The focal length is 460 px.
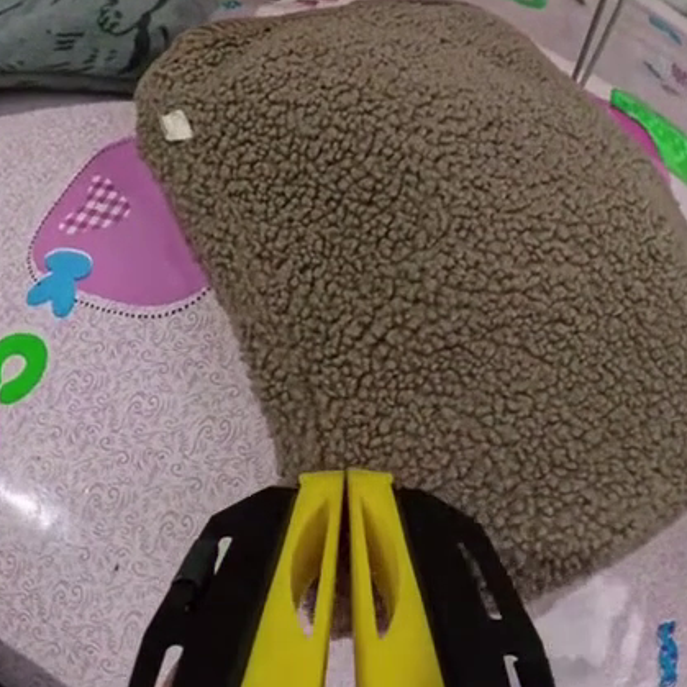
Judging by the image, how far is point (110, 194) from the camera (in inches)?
7.37

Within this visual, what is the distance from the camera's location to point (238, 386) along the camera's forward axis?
16.5 centimetres

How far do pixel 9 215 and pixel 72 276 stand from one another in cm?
11.3

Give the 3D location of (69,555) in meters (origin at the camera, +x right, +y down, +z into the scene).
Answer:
(-0.118, 0.083, 0.160)

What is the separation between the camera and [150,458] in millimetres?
186

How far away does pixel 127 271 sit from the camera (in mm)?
171

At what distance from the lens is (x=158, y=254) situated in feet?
0.58

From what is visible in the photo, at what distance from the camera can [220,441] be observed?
19.5 centimetres

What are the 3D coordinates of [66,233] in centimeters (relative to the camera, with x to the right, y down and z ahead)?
(-11.3, -5.2, 17.5)

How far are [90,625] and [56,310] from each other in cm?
13.1

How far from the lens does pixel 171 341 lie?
0.531ft

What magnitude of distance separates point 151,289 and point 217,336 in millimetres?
33

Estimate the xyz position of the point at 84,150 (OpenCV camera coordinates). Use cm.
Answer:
(-13.1, -11.0, 21.8)

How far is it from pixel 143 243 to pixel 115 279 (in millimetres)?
20

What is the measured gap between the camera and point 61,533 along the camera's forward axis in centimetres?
16.4

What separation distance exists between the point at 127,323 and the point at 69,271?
37 millimetres

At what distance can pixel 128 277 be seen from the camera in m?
0.17
